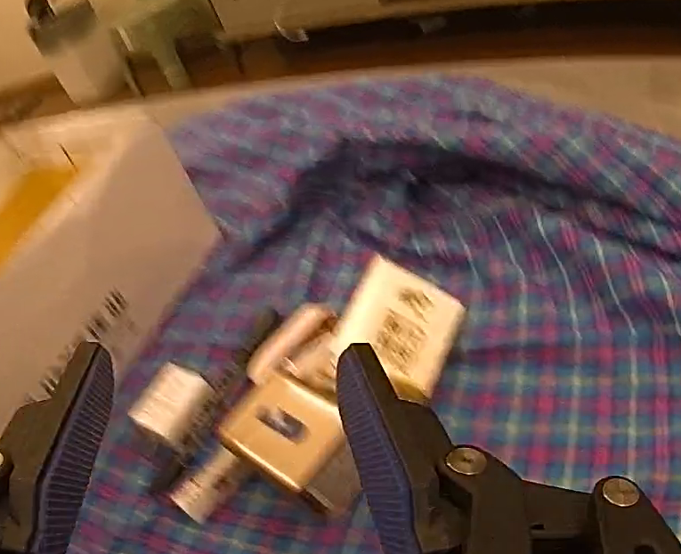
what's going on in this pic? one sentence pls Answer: A two-fingered gripper is over a small pile of boxes and other little items on a rumpled plaid cloth, with a white open container to the left.
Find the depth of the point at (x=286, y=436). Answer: 229 millimeters
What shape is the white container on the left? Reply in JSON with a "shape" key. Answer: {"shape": "rectangular box"}
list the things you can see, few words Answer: small boxes, dark pen-like stick, pink item, white bin, plaid cloth, gripper fingers
